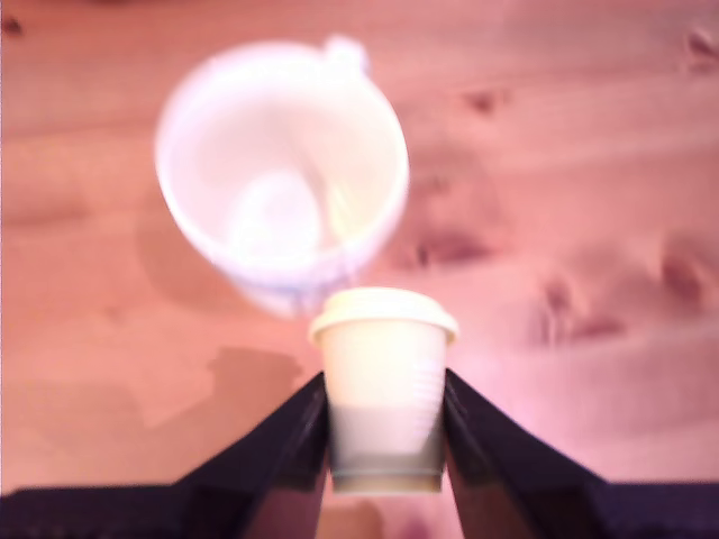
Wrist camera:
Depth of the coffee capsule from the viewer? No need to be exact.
11 cm
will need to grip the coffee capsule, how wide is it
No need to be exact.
3 cm
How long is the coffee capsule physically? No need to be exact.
4 cm
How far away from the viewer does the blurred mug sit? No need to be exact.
25 cm
